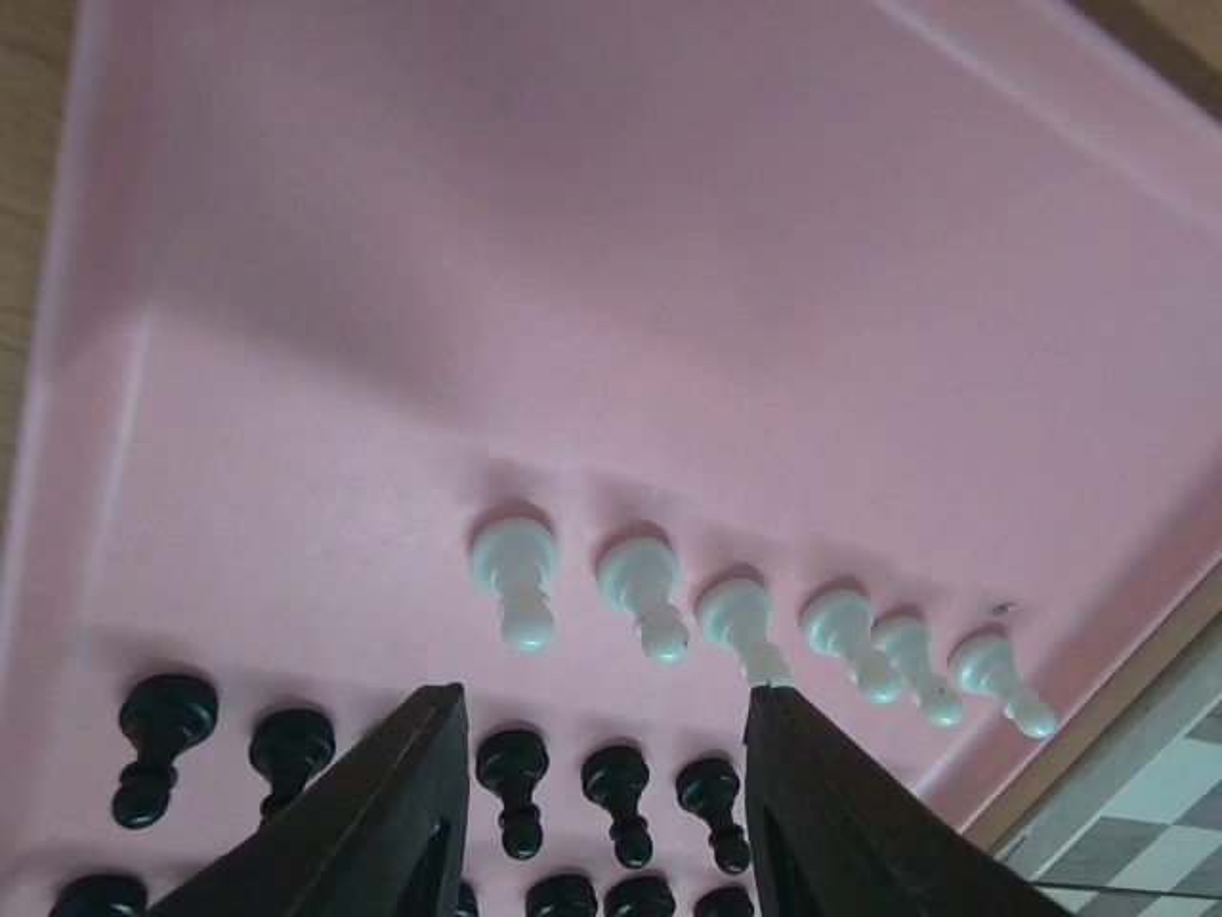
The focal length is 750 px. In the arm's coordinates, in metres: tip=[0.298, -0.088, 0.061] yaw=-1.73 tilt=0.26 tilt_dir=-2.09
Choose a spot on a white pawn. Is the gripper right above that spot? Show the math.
White pawn: at (837, 619)
Going straight down, the gripper lands at: (549, 536)
Error right in the image ≈ 0.058 m
Error up in the image ≈ -0.029 m
Image right, in the arm's axes = (cos(yaw), sin(yaw)) = (cos(-1.73), sin(-1.73)) = (-0.159, -0.987)
Image up, in the arm's axes = (-sin(yaw), cos(yaw)) = (0.987, -0.159)
Move = error right · image right + error up · image up = 0.058 · (-0.159, -0.987) + (-0.029) · (0.987, -0.159) = (-0.038, -0.053) m
Target = tip + move = (0.298, -0.088) + (-0.038, -0.053) = (0.260, -0.141) m
Length of the move = √((-0.038)² + (-0.053)²) = 0.065 m
Lined up (within 0.02 m)? 0.065 ≥ 0.02, so no
